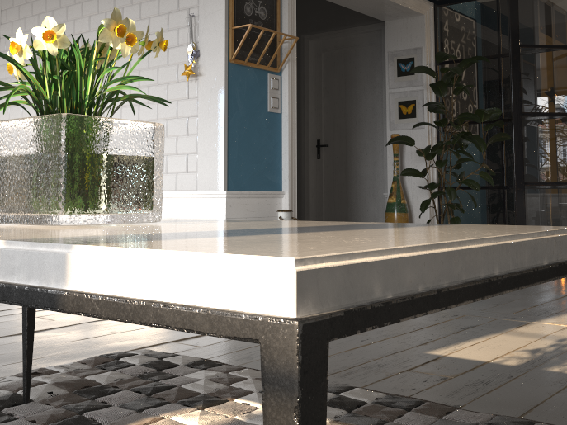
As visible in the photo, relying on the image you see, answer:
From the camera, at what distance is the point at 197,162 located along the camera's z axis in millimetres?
4648

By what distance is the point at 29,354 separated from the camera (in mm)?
1971

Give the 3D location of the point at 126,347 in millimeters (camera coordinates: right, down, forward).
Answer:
(-582, 494, 2790)

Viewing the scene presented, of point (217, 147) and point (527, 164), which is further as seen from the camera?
point (527, 164)

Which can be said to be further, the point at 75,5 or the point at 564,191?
the point at 564,191

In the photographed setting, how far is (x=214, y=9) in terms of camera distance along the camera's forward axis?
4.54 m

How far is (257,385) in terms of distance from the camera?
6.98 feet

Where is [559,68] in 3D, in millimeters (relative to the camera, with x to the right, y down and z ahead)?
(2237, -1157, 5805)

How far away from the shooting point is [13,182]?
1181 mm

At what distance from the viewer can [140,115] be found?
498 cm

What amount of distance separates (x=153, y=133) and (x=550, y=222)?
513cm

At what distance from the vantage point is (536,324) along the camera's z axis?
3.25 m

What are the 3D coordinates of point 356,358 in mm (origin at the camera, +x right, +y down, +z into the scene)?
(253, 498, 2590)

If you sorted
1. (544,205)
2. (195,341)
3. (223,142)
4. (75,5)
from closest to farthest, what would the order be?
(195,341)
(223,142)
(75,5)
(544,205)

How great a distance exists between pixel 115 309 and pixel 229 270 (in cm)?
13

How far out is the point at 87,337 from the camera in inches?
118

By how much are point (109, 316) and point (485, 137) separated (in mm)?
5735

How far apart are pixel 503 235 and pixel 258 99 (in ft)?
13.1

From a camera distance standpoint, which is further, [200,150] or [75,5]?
[75,5]

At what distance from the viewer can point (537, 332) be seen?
3076 millimetres

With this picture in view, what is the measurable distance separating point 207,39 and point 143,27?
25.4 inches

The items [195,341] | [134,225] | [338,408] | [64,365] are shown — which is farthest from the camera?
[195,341]

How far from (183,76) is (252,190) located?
0.87 meters
